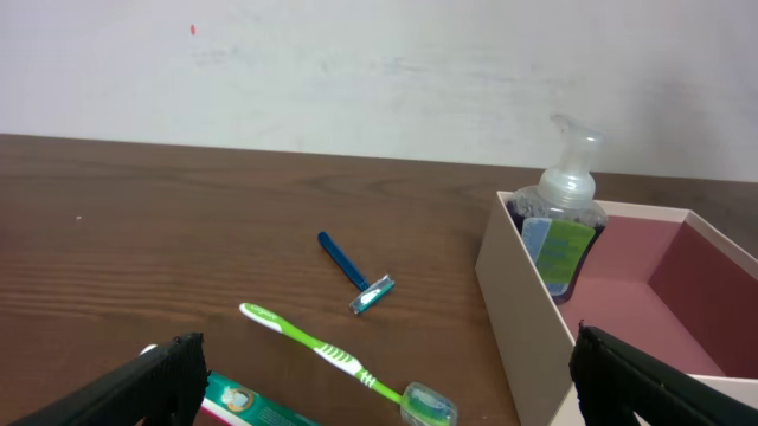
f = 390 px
A person stands opposite the camera, facing it. Is 'reach right from the blue ribbed handle' the right advice for getting the bottle at [559, 218]?
no
A horizontal scan of the image sees the bottle at [559, 218] before the blue ribbed handle. At which edge, right or left, does the scan finish?
left
